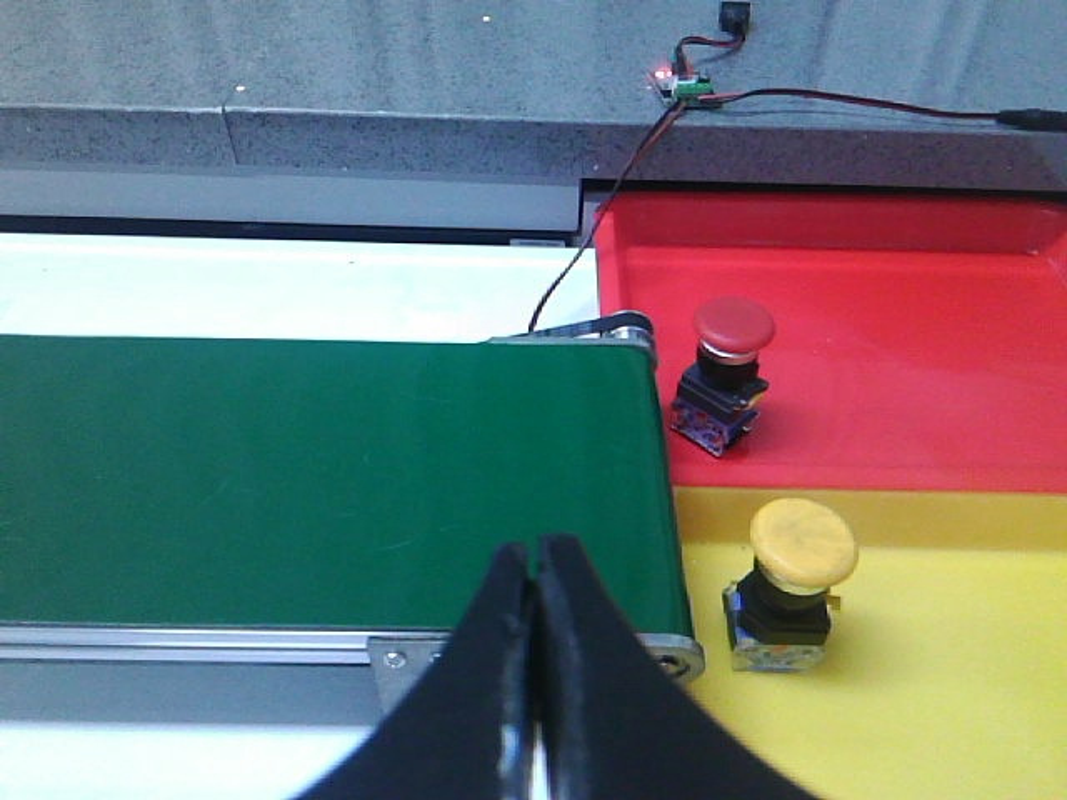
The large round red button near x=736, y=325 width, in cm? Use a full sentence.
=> For the large round red button near x=736, y=325, the width is 3.6 centimeters.
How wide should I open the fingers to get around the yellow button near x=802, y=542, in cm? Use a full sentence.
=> The width of the yellow button near x=802, y=542 is 3.6 centimeters.
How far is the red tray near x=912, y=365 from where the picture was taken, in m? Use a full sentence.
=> Looking through the camera, the red tray near x=912, y=365 is about 0.478 meters away.
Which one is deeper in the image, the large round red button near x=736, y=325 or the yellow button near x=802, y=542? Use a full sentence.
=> Of the yellow button near x=802, y=542 and the large round red button near x=736, y=325, the one with the larger depth is the large round red button.
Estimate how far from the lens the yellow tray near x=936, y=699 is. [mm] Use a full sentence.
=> Measured from the camera, the yellow tray near x=936, y=699 is 330 millimeters away.
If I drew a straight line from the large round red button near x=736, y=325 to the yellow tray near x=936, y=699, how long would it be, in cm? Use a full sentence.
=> The real-world distance between the large round red button near x=736, y=325 and the yellow tray near x=936, y=699 is approximately 17.5 centimeters.
